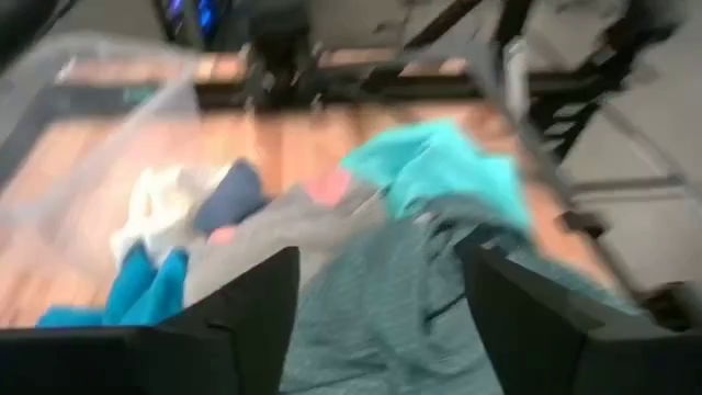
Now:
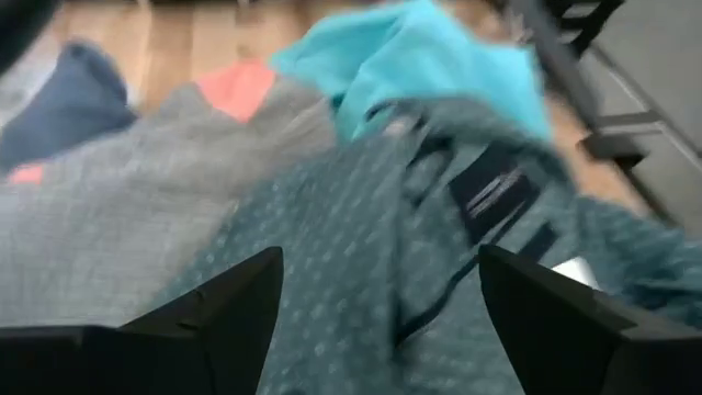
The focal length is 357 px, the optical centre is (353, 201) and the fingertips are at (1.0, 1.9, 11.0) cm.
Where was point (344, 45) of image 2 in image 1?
[390, 154]
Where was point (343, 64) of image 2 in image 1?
[390, 165]
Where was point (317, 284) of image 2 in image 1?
[384, 303]
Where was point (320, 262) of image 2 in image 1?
[381, 288]
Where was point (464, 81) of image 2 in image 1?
[468, 184]
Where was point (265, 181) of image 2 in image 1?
[347, 243]
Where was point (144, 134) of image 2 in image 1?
[281, 214]
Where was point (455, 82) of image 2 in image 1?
[462, 185]
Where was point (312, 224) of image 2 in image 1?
[376, 268]
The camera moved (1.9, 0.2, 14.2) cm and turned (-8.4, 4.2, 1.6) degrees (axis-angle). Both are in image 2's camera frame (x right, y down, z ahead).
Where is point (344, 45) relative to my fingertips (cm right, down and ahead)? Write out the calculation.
Same point in image 1: (390, 154)
Lens distortion: small
Corrected for the turn = (390, 154) rotated by (8.4, -4.2, -1.6) degrees = (362, 99)
Shift in y = 99 - 45 = 54 px
Pixels from centre = 99 - 201 = -102 px
Depth = (focal length * move down - pixels from centre * move ahead) / shift = (357 * 0.2 - (-102) * 14.2) / 54 = (71.4 - (-1448.4)) / 54 = 1519.8 / 54 = 28.1 cm
Right of the camera = (x - centre x) * depth / focal length = (344 - 353) * 28.1 / 357 = -0.7 cm
Down from the camera = (y - centre y) * depth / focal length = (45 - 201) * 28.1 / 357 = -12.3 cm
Offset = (right, down, depth) - fingertips = (-0.7, -12.3, 28.1) - (1.0, 1.9, 11.0) = (-1.7, -14.2, 17.1) cm
Would the fingertips close on that exact spot? no
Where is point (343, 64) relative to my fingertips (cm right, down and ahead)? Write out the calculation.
Same point in image 1: (390, 165)
Lens distortion: small
Corrected for the turn = (390, 165) rotated by (8.4, -4.2, -1.6) degrees = (362, 111)
Shift in y = 111 - 64 = 47 px
Pixels from centre = 111 - 201 = -90 px
Depth = (focal length * move down - pixels from centre * move ahead) / shift = (357 * 0.2 - (-90) * 14.2) / 47 = (71.4 - (-1278)) / 47 = 1349.4 / 47 = 28.7 cm
Right of the camera = (x - centre x) * depth / focal length = (343 - 353) * 28.7 / 357 = -0.8 cm
Down from the camera = (y - centre y) * depth / focal length = (64 - 201) * 28.7 / 357 = -11.0 cm
Offset = (right, down, depth) - fingertips = (-0.8, -11.0, 28.7) - (1.0, 1.9, 11.0) = (-1.8, -12.9, 17.7) cm
Would the fingertips close on that exact spot? no
